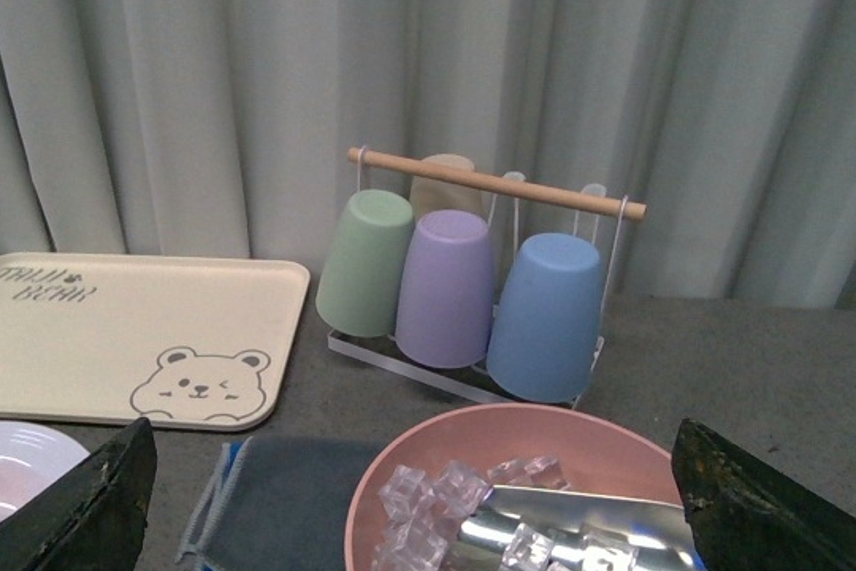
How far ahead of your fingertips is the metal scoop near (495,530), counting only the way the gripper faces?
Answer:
Approx. 14.4 centimetres.
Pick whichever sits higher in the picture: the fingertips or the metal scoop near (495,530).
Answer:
The fingertips.
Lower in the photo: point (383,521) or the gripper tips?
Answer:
Point (383,521).
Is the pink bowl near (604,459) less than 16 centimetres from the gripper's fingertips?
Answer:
No.
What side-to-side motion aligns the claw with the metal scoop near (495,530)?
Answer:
6.7 centimetres right.
